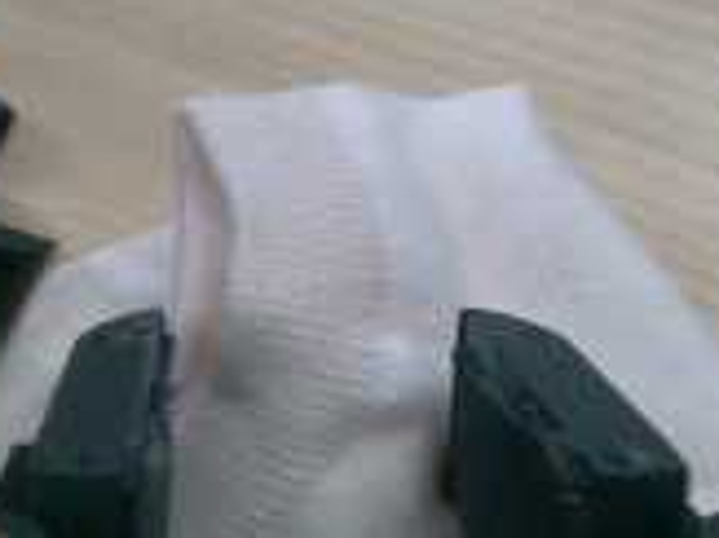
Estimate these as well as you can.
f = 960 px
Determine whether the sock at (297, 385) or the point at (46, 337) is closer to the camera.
sock at (297, 385)
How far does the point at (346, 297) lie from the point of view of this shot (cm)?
9.3
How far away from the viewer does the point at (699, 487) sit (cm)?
10.2
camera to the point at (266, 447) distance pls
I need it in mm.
91
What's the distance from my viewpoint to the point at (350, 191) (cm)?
10.0
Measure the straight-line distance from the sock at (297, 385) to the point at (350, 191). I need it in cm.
2.2
